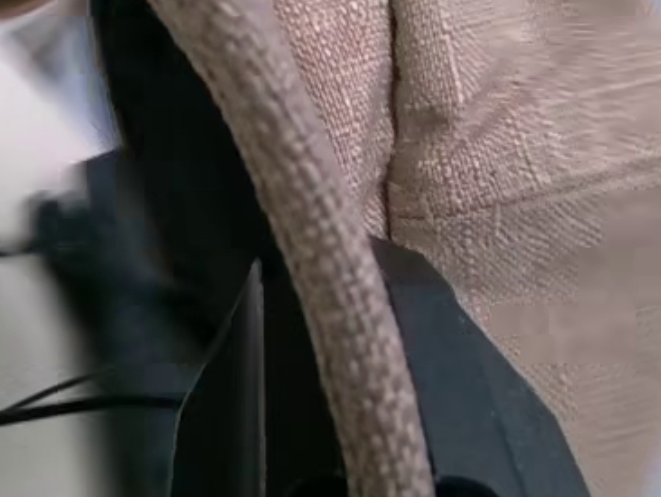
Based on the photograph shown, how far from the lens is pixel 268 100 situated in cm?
6.2

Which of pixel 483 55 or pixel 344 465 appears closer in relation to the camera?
pixel 344 465

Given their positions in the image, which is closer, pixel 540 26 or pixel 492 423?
pixel 492 423

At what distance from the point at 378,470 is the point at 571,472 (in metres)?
0.02

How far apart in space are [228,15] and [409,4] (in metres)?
0.05

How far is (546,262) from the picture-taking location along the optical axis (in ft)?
0.38

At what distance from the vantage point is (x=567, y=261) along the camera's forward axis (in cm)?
11.8

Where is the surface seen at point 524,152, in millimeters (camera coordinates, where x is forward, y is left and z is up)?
(111, -29, 14)

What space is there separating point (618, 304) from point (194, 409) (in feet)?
0.26

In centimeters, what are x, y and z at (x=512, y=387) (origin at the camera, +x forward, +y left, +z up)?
(6.7, -1.6, -1.2)

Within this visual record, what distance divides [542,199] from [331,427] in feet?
0.21

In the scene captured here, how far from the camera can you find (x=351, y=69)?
0.314 ft

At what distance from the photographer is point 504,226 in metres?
0.11

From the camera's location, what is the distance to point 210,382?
0.07 meters

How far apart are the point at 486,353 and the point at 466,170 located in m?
0.04

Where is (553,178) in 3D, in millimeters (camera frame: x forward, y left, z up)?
(114, -33, 11)

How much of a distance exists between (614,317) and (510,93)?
0.132 feet

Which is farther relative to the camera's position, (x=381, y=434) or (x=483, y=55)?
(x=483, y=55)

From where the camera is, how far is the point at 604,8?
126 millimetres

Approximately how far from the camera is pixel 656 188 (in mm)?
118

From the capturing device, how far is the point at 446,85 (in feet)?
0.34
